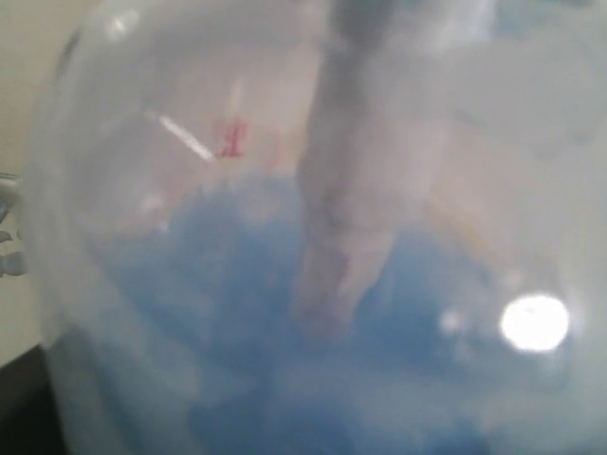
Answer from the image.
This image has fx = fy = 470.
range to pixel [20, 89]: 13 in
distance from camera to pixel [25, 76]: 14 in
